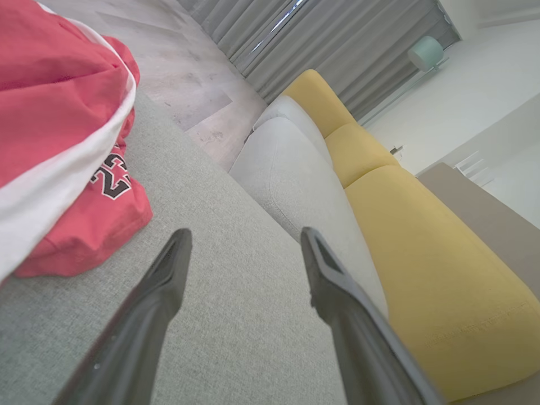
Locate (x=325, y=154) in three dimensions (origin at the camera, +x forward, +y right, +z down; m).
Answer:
(1.846, 0.357, -0.312)

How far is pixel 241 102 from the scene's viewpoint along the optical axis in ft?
8.104

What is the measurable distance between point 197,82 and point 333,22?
2.122 meters

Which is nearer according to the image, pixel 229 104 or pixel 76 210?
pixel 76 210

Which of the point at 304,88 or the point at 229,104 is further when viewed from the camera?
the point at 304,88

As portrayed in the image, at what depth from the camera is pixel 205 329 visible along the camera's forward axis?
202 mm

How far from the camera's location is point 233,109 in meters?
2.124

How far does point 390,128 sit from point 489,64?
2.749ft

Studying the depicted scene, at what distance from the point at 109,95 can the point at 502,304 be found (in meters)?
0.946

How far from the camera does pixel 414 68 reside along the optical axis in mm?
3330

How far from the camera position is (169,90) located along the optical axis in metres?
1.406

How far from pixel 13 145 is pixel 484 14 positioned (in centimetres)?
406.3

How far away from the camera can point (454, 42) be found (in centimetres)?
319.5

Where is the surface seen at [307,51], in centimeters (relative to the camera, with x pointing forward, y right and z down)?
(330.2, 43.0, -176.0)

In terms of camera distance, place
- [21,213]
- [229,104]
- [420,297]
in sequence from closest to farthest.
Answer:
[21,213], [420,297], [229,104]

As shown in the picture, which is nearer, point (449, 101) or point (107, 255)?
point (107, 255)

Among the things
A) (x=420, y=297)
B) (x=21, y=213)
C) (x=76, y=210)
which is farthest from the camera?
(x=420, y=297)

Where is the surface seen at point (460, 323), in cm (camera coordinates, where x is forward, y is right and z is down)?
(74.0, 50.2, 31.9)

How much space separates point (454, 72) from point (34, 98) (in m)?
3.315

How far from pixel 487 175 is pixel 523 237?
800 mm

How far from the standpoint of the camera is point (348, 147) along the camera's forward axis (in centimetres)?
218.1

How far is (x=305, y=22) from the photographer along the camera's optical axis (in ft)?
10.431

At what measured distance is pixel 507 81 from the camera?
1.971 meters
